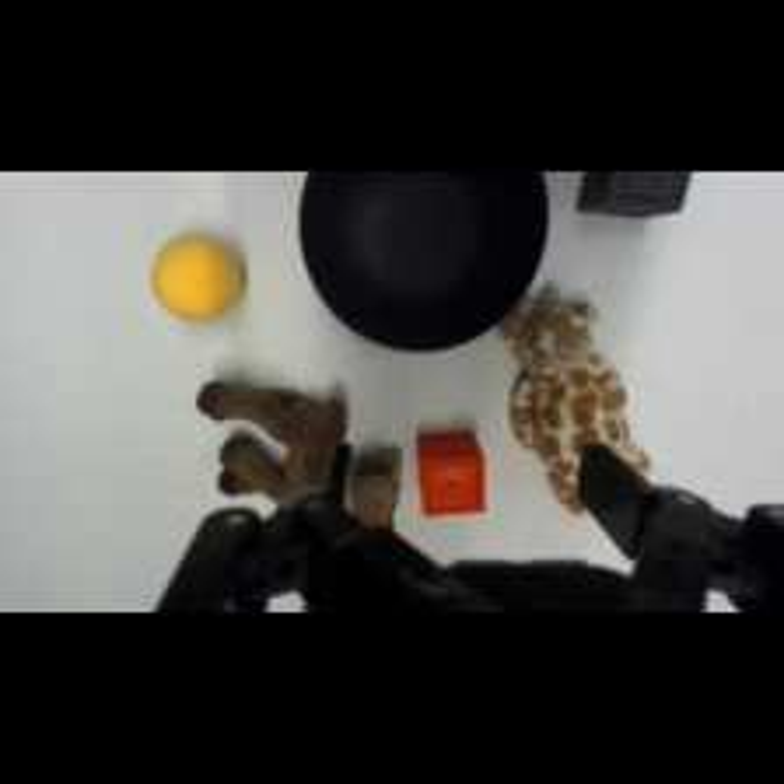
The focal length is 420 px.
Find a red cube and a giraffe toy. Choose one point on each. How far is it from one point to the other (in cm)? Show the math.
Red cube: at (449, 474), depth ≈ 37.5 cm
Giraffe toy: at (572, 400), depth ≈ 35.2 cm
Difference in the image plane ≈ 11.8 cm
Depth difference = 37.5 - 35.2 = 2.3 cm
Straight-line distance = sqrt(difference in the image plane^2 + depth difference^2) = sqrt(11.8^2 + 2.3^2) = 12.0 cm
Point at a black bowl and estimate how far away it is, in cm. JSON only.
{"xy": [425, 253], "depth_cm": 36.4}
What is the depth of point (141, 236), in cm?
36.6
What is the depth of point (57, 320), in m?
0.387
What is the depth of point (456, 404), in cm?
40.7
